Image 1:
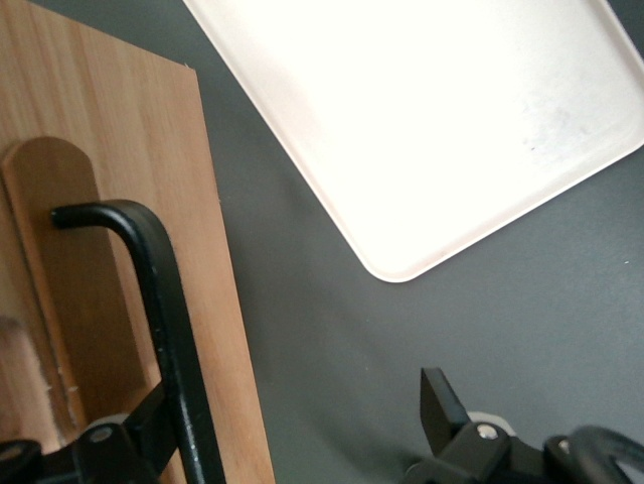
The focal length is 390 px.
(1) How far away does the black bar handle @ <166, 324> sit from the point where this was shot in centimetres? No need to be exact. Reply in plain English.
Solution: It's roughly 12 cm from the lens.
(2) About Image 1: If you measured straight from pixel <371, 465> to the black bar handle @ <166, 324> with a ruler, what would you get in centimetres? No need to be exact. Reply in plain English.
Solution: I'd say 41 cm.
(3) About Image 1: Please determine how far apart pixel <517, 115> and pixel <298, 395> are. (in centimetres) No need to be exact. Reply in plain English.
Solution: I get 36 cm.
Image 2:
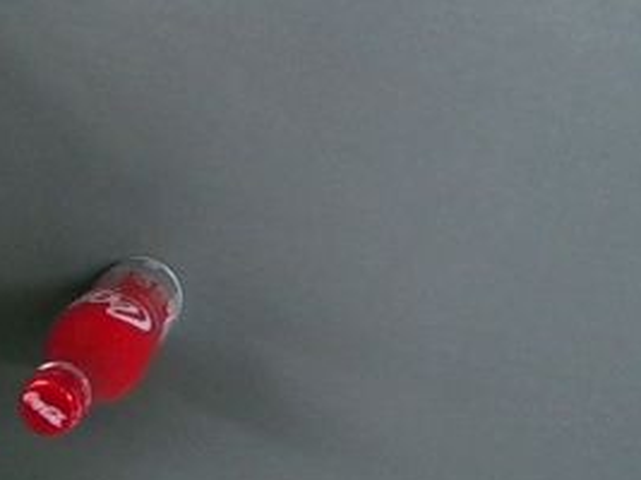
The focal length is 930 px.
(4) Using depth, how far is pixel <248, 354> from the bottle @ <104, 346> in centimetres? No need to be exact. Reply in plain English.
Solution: About 15 cm, straight-line.
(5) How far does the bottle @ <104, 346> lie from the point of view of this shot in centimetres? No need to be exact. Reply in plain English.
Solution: Its depth is about 45 cm.
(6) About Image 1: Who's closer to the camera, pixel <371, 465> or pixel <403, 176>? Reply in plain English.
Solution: Pixel <403, 176>, by the look of it.
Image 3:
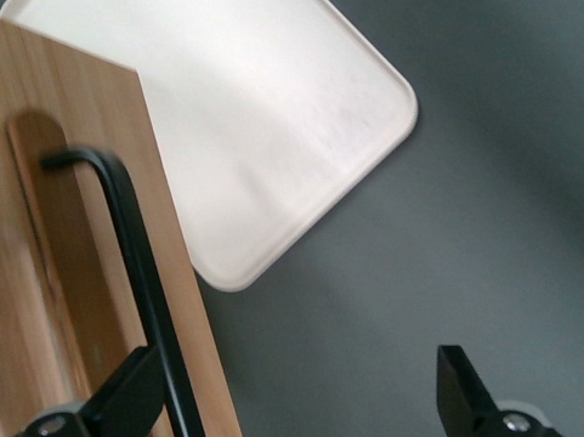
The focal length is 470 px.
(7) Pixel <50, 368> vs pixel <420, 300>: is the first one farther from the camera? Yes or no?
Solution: No.
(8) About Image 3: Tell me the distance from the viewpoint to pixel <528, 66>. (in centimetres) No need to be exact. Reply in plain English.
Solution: 38 cm from the camera.
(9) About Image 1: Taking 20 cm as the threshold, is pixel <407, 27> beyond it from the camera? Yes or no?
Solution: Yes.
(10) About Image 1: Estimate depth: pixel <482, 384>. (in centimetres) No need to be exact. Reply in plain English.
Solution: 39 cm from the camera.
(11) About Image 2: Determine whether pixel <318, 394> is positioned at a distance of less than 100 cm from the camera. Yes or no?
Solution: Yes.
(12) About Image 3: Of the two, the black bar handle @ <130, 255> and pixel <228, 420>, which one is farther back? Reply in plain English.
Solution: pixel <228, 420>
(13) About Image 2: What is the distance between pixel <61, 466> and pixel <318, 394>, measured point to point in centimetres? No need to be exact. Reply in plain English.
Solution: About 18 cm.
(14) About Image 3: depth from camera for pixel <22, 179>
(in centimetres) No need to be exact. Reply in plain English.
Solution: Looks like 20 cm.
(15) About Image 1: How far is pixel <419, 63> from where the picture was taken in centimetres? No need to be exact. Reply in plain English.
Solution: 33 cm.
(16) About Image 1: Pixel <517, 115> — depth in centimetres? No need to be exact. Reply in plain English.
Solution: Roughly 32 cm.
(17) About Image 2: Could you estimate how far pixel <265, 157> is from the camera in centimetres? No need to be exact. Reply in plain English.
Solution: Close to 56 cm.
